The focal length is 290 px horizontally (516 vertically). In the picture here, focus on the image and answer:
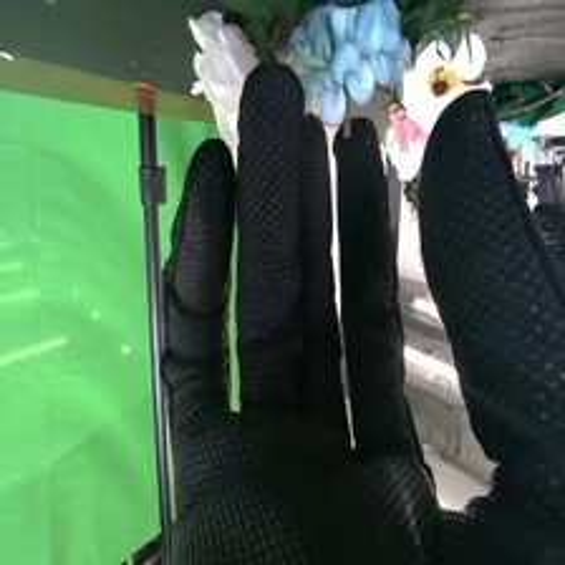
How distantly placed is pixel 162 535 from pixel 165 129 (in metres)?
0.912

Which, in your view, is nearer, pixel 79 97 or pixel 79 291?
pixel 79 97

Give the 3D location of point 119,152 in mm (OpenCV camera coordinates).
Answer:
(-593, -259, 1014)

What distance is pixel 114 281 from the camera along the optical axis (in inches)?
40.57

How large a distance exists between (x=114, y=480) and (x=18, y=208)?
0.606 m

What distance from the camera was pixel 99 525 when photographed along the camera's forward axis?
3.403ft

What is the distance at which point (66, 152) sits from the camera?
2.985 ft

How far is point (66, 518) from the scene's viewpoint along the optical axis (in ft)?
3.201

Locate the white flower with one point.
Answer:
[225,64]

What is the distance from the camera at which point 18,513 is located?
2.954 feet

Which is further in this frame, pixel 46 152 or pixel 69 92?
pixel 46 152

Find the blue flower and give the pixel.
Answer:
(349, 54)

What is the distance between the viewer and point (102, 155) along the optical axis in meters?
0.980

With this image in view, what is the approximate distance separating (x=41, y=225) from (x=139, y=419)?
0.502 meters

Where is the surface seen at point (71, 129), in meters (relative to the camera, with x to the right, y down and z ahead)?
(-0.691, -0.275, 0.913)

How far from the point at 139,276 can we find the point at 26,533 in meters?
0.573

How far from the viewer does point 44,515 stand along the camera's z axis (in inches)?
37.00

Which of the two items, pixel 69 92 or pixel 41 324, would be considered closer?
pixel 69 92

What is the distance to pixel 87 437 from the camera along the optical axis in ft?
3.275
